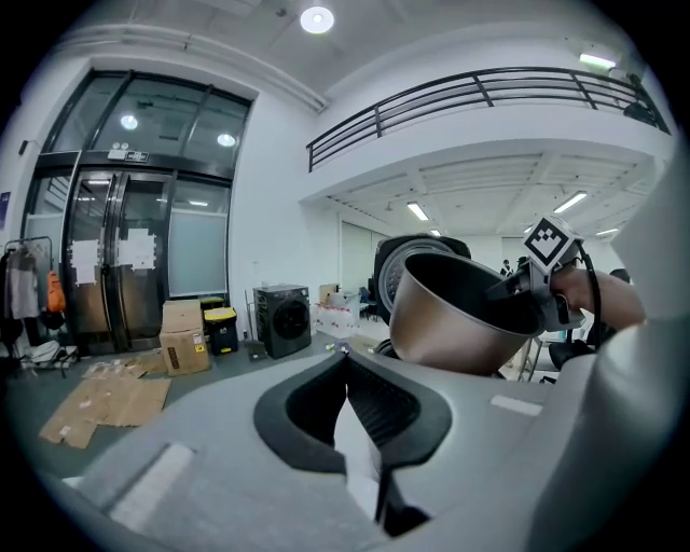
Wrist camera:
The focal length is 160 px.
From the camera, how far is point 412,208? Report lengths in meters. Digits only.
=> 2.91
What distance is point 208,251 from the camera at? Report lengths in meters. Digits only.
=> 2.06
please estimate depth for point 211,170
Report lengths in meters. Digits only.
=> 1.87
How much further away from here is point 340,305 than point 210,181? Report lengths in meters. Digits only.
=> 1.30
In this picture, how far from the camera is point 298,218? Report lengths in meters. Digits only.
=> 2.90
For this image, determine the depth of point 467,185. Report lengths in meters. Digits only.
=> 2.19
